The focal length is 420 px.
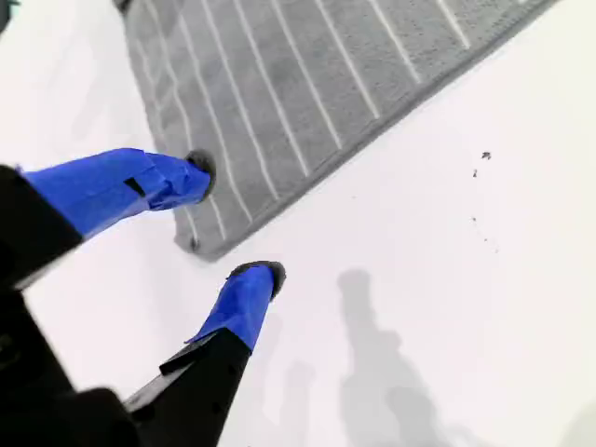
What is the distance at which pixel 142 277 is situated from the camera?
0.284 meters

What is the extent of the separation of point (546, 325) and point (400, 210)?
70 millimetres

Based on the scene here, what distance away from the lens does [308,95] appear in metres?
0.222

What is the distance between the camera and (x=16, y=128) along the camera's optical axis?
0.433 meters

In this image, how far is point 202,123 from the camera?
0.267 meters

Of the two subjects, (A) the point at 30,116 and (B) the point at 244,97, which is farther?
(A) the point at 30,116

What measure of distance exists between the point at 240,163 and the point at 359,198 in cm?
8.1

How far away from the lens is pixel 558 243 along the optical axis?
155 mm

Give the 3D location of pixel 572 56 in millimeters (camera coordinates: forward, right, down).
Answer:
(157, 101, -62)

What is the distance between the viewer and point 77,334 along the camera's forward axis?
0.324 m

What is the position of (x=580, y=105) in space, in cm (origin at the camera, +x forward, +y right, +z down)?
(15.4, 10.2, -4.3)

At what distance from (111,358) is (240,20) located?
24.2 cm

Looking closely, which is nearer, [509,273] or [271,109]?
[509,273]

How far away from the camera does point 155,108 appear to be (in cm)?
29.8

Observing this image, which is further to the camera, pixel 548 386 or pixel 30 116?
pixel 30 116

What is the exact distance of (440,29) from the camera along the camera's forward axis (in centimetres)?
18.8

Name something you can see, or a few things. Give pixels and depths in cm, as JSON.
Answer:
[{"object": "towel", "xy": [306, 84], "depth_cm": 22.4}]

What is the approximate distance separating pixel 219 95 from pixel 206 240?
0.090 m
